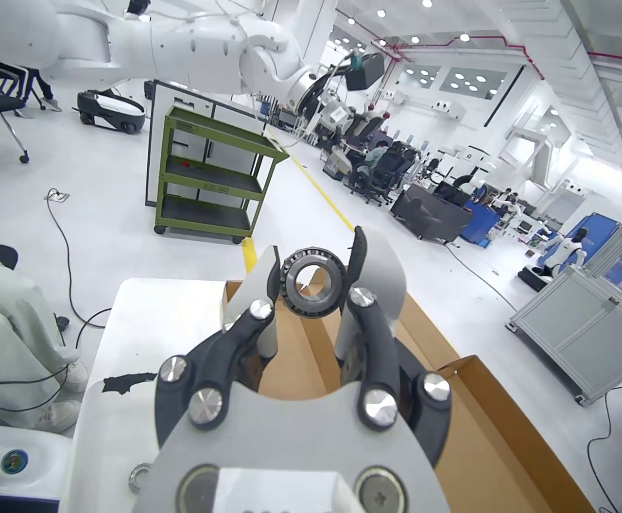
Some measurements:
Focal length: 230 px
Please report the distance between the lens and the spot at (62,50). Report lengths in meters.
Around 0.280 meters

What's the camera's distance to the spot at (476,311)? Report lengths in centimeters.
Around 227.5 centimeters

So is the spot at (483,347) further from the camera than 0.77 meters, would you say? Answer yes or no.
Yes

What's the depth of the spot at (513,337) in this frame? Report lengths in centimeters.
Around 212.2 centimeters

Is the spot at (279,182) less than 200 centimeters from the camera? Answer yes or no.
No

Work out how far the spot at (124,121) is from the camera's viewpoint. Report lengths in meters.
Around 2.465 meters

